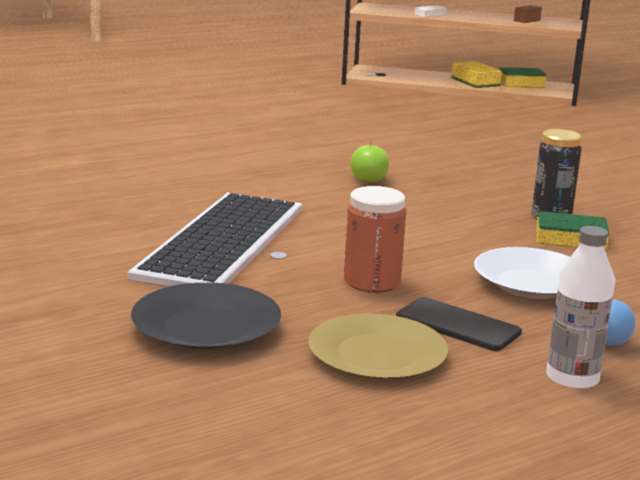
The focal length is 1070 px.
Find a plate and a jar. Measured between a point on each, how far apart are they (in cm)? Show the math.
Plate: at (378, 345), depth ≈ 128.3 cm
Jar: at (375, 239), depth ≈ 140.3 cm
Offset in the image plane ≈ 12.7 cm
Depth offset = 140.3 − 128.3 = 12.0 cm
Total distance = √(offset in the image plane² + depth offset²) = √(12.7² + 12.0²) = 17.5 cm
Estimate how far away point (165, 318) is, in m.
1.324
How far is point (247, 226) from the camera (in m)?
1.602
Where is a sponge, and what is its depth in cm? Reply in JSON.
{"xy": [565, 228], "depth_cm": 162.0}
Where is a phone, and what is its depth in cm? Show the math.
Pixel: (461, 323)
Opposite edges: (405, 307), (513, 340)
Span in pixels = √((513 − 405)² + (340 − 307)²) = 113 px
True span ≈ 14.8 cm
Depth = focal length × true span / span in pixels = 1070 × 14.8 / 113 = 140.1 cm
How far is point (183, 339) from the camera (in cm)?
127.5
